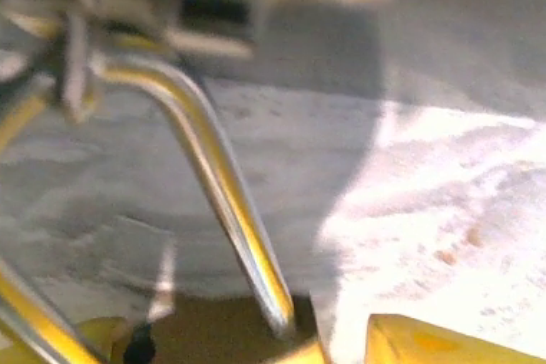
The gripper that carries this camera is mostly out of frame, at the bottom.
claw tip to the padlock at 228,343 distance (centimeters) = 0.5
